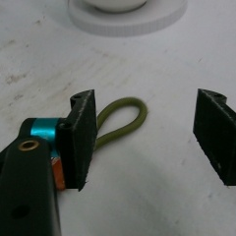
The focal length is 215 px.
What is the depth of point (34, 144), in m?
0.075
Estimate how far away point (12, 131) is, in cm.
18.3
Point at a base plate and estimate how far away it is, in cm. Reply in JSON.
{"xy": [127, 22], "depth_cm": 25.2}
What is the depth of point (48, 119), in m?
0.089
